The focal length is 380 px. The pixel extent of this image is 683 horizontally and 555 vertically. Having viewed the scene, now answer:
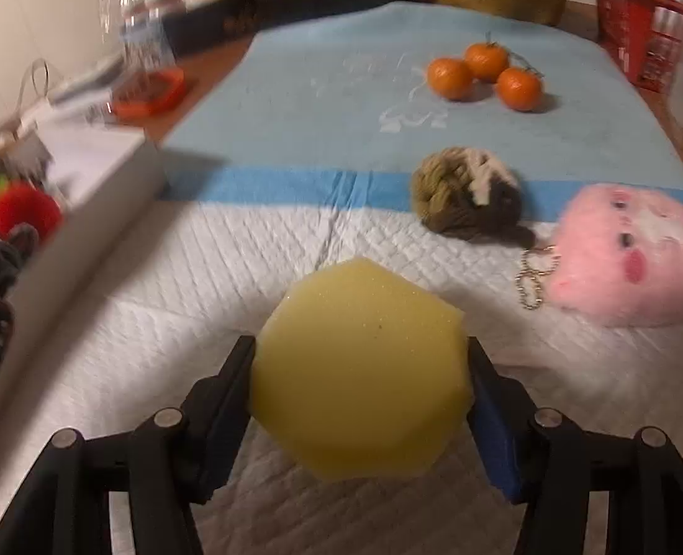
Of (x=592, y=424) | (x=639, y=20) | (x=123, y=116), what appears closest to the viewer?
(x=592, y=424)

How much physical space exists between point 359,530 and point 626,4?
1.325 feet

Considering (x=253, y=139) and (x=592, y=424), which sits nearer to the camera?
(x=592, y=424)

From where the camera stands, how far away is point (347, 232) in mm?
185

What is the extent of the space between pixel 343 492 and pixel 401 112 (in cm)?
23.1

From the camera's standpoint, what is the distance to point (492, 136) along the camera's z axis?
0.22 m

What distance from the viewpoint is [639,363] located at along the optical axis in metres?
0.12

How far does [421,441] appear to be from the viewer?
3.45 inches

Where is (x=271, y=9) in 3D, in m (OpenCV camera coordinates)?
(-0.086, -0.306, 0.358)

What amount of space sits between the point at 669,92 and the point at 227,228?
1.170ft

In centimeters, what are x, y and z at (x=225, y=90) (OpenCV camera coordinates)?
(-11.2, -17.3, 31.8)

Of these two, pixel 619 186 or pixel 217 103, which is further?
pixel 217 103

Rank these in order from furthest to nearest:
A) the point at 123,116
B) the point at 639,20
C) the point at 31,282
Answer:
the point at 123,116
the point at 639,20
the point at 31,282

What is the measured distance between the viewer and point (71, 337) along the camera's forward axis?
17.0 cm

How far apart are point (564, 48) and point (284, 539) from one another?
1.440 ft

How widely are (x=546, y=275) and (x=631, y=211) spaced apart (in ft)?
0.16

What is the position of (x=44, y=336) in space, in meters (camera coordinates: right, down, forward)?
(-0.171, 0.038, 0.170)

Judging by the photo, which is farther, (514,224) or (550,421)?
(514,224)

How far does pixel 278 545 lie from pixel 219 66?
432 mm

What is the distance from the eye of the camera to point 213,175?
0.763 feet

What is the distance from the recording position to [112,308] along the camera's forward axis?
0.583 ft

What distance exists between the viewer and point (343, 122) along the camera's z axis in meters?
0.25

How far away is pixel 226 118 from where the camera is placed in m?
0.28
